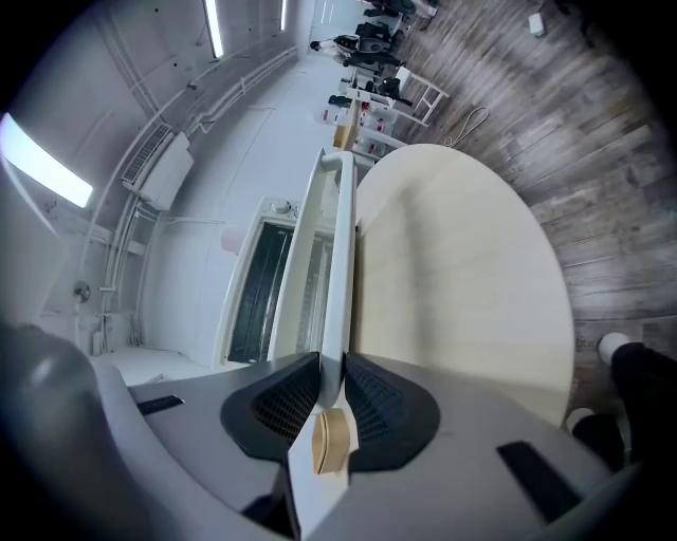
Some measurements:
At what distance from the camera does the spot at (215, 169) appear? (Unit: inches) 69.3 in
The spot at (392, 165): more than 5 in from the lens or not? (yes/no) yes
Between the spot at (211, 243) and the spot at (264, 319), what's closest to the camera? the spot at (264, 319)
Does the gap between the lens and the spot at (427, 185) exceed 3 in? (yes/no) yes
